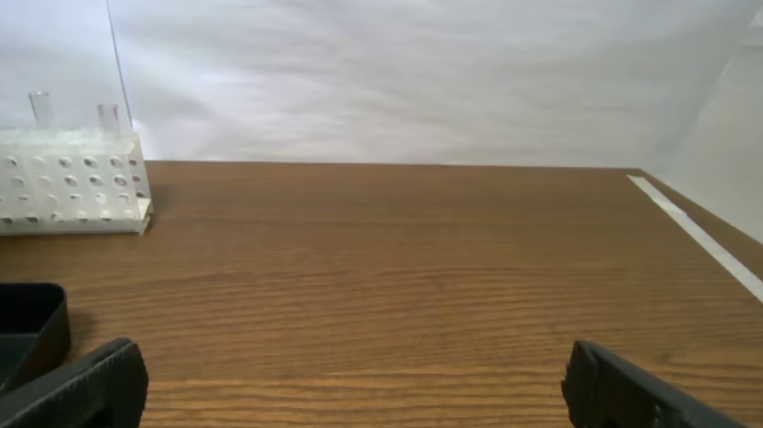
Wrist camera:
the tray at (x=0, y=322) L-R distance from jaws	10.5 inches to the left
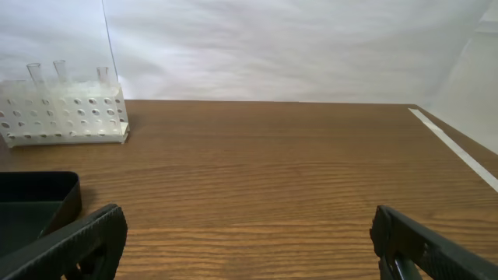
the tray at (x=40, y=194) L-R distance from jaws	10.5 inches to the left
